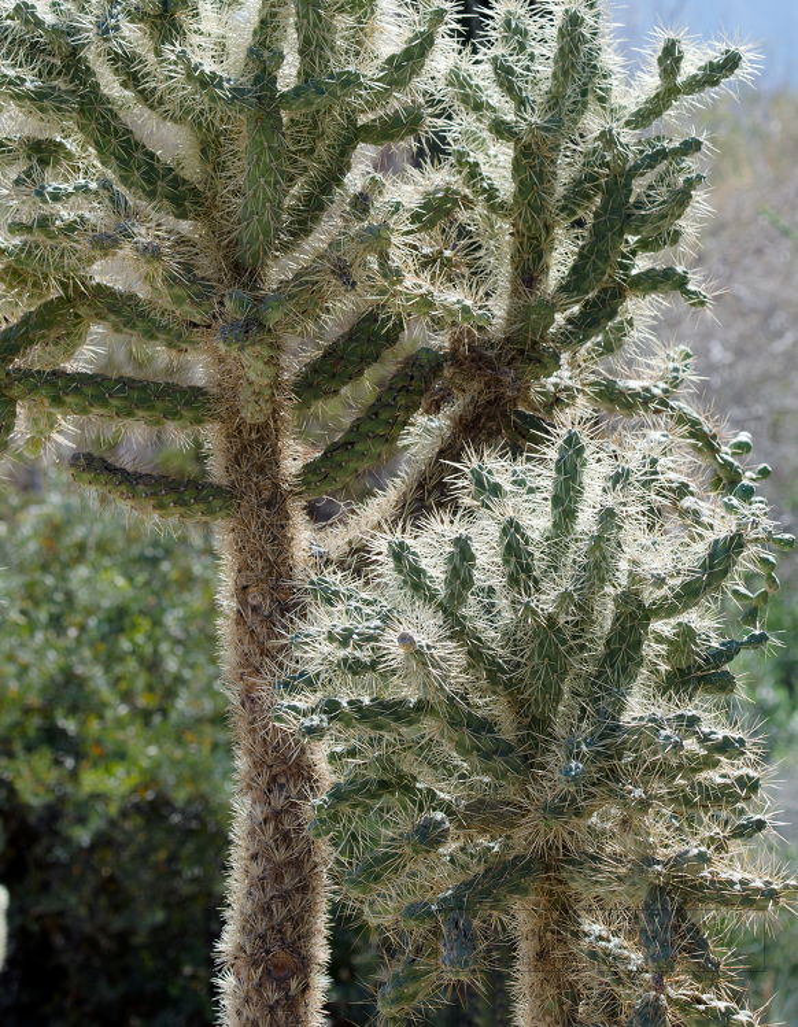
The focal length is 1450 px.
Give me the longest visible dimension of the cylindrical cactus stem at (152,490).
approximately 16 centimetres

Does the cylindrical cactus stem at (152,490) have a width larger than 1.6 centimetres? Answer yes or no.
yes

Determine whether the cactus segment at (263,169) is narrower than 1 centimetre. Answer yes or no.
no

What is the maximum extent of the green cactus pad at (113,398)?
approximately 20 centimetres

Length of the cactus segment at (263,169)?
approximately 19 centimetres

